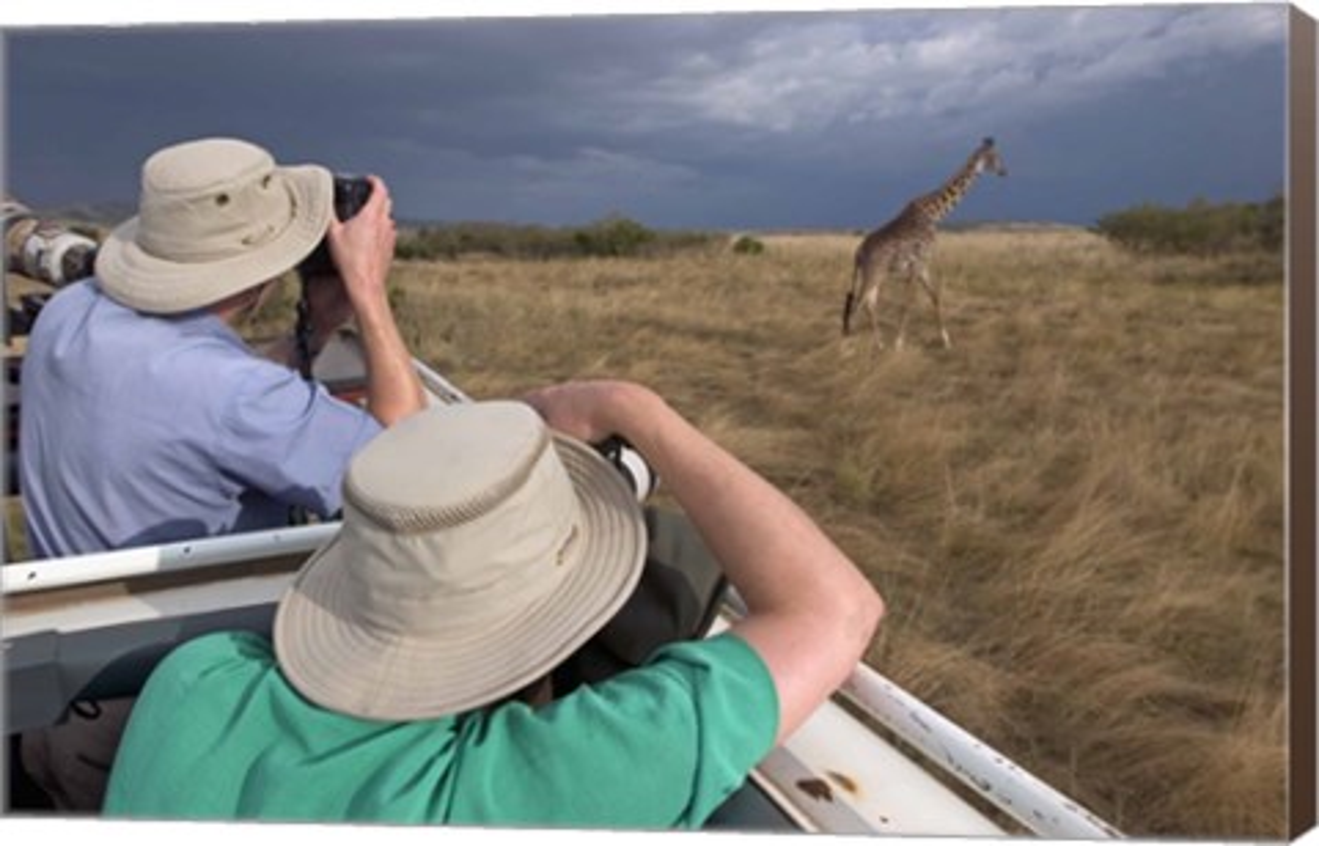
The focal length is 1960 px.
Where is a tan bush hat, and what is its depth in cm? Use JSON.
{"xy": [460, 567], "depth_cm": 171.7}
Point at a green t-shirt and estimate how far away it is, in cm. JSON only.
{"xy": [446, 759], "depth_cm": 168.6}
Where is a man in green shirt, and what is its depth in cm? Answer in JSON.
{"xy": [495, 630], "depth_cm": 175.4}
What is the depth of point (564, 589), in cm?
179.5
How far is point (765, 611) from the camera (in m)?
1.841
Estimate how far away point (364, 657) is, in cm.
174.3
